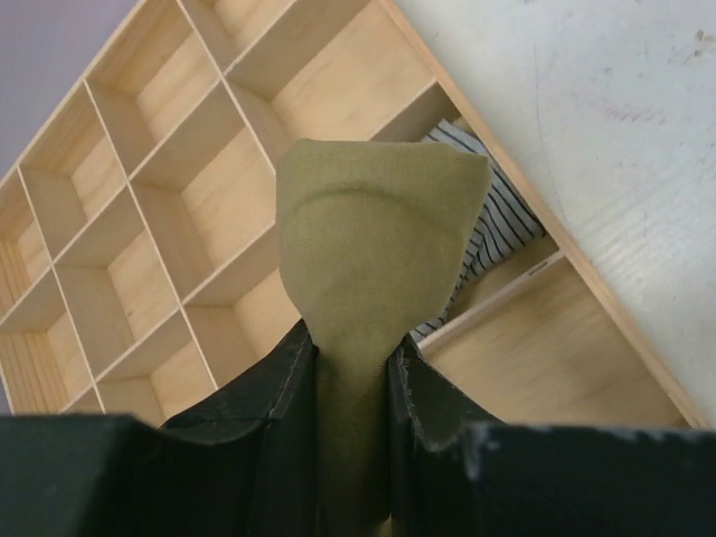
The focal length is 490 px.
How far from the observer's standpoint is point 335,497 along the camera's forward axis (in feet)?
0.354

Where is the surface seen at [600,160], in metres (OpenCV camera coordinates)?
(0.130, -0.058, 0.254)

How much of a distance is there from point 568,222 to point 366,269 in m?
0.189

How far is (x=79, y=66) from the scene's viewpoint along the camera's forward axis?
1.449ft

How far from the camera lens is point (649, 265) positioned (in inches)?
9.42

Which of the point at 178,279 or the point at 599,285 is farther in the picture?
the point at 178,279

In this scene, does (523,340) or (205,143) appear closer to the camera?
(523,340)

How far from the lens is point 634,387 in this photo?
0.237 m

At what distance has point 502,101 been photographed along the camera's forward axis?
0.925ft

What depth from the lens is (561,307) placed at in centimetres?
25.7

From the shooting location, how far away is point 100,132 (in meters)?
0.431

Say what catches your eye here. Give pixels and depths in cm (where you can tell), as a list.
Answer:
- wooden tray [237,248]
- underwear [377,246]: 11.0 cm
- striped cloth roll [492,224]: 24.8 cm

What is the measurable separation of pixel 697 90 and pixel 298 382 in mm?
255

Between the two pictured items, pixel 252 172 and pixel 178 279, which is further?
pixel 252 172

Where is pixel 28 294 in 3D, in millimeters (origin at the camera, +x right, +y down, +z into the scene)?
(-275, 22, 409)

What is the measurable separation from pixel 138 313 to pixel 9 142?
0.726ft

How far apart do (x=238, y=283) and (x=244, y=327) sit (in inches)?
1.35

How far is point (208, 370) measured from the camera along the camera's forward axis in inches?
12.22
